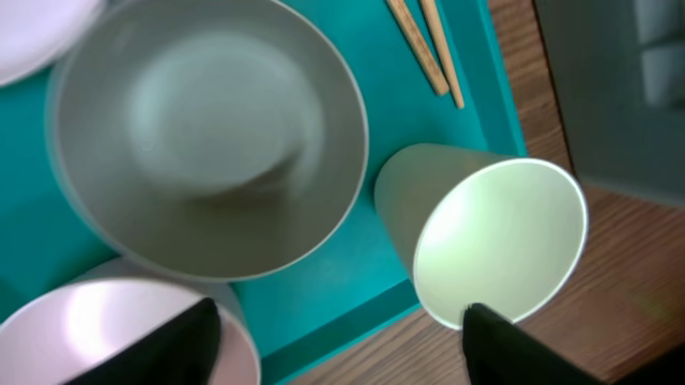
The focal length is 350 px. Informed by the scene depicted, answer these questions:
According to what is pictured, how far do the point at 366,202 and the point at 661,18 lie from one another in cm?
16.0

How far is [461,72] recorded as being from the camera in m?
0.196

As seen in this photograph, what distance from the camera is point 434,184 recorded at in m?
0.140

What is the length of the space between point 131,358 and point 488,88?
0.653 feet

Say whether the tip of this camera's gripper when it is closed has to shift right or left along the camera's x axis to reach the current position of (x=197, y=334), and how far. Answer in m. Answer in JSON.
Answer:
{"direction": "left", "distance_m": 0.033}

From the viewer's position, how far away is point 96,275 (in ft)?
0.543

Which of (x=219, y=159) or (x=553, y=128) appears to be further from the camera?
(x=553, y=128)

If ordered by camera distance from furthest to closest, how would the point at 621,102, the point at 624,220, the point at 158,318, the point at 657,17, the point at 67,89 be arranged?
the point at 624,220 > the point at 158,318 > the point at 621,102 > the point at 657,17 > the point at 67,89

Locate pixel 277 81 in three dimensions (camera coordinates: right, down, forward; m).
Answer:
(-0.033, -0.057, 0.175)

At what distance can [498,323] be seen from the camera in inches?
3.08

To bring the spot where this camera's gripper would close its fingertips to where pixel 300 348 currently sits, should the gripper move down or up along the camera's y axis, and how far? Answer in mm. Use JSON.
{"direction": "down", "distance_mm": 71}

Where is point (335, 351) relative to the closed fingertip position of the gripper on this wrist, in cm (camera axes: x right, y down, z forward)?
(-0.5, 7.1, 13.5)

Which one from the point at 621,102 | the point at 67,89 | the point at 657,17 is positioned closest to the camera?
the point at 67,89

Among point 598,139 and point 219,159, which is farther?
point 598,139

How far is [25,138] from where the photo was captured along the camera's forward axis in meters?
0.165

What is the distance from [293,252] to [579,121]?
189 millimetres

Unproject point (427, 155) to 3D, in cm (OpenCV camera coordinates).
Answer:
(4.1, -1.9, 17.2)

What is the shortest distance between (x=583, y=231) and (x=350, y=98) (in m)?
0.111

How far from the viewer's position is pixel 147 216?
0.522 ft

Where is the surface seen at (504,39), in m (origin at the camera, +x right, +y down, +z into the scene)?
(0.092, -0.089, 0.197)

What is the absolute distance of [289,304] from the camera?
22.7cm

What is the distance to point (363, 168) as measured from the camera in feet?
0.501

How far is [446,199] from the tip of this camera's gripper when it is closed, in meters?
0.058

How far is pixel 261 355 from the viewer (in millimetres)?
237

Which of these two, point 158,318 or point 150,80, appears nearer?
point 150,80

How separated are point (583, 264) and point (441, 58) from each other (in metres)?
0.201

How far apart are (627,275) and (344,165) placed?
0.271 m
